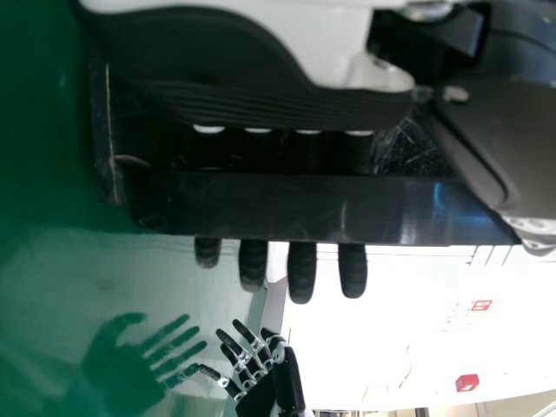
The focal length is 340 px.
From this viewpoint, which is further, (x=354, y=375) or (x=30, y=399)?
(x=354, y=375)

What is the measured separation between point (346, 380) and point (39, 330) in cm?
133.5

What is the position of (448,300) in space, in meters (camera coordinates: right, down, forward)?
(0.513, 0.323, 0.979)

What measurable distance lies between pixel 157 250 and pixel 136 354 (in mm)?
84

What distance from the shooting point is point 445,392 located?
1221 mm

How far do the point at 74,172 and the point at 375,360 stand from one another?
1.271 m

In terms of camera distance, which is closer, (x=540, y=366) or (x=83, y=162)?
(x=83, y=162)

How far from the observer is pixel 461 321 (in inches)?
40.96

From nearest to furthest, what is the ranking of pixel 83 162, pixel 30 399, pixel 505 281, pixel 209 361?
pixel 30 399
pixel 83 162
pixel 209 361
pixel 505 281

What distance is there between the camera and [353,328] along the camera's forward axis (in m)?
1.097

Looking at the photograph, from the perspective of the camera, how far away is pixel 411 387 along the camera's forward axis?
121.7 centimetres

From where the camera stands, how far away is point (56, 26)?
0.429ft

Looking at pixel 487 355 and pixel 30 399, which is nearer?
pixel 30 399

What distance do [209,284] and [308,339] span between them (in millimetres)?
872

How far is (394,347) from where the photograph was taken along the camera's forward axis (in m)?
1.130

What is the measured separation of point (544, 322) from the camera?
101.2 cm

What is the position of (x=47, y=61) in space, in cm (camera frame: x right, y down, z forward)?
(-11.3, -6.5, 12.9)

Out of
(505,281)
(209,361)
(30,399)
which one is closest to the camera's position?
(30,399)

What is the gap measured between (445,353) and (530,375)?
566mm

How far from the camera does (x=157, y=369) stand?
261 mm

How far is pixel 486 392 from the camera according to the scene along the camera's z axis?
3.995 feet

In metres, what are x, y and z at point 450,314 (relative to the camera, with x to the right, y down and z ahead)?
(0.544, 0.386, 1.016)

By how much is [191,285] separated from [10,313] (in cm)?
22.7
